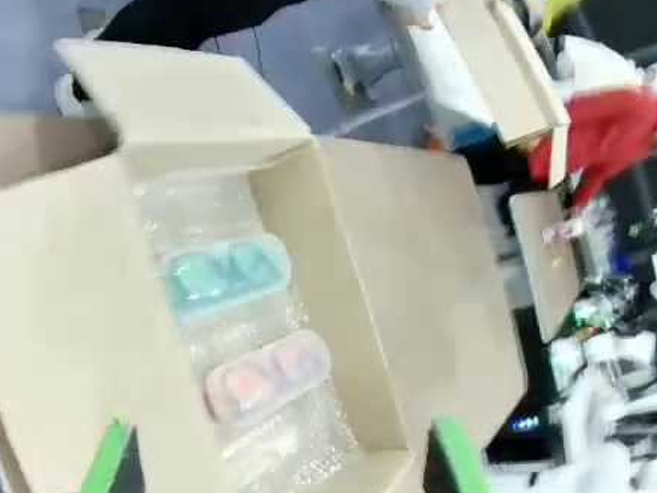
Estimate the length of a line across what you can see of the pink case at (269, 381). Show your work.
Real size ≈ 6.6 cm
Edge pixels: (255, 350), (280, 406)
Size in the image = √((280 - 255)² + (406 - 350)²) = 61 px
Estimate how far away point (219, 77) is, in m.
0.503
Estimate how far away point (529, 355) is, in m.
2.217
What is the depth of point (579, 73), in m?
2.685
